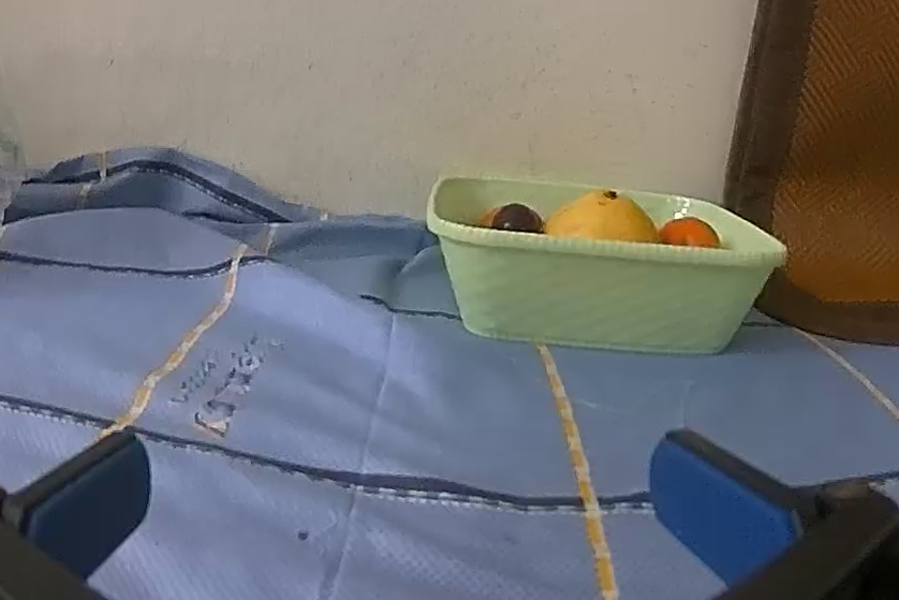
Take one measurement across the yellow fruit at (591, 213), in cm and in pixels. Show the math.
True size ~ 4.8 cm
Opposite edges: (554, 211), (649, 218)
Apparent size = sqrt((649 - 554)**2 + (218 - 211)**2) = 95 px
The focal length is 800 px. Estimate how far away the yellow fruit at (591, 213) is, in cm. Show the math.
Distance = focal length * true size / apparent size = 800 * 4.8 / 95 = 40.4 cm
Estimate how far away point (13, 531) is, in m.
0.080
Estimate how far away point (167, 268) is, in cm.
41.5
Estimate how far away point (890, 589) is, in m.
0.075
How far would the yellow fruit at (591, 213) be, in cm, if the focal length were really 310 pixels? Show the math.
Distance = focal length * true size / apparent size = 310 * 4.8 / 95 = 15.7 cm
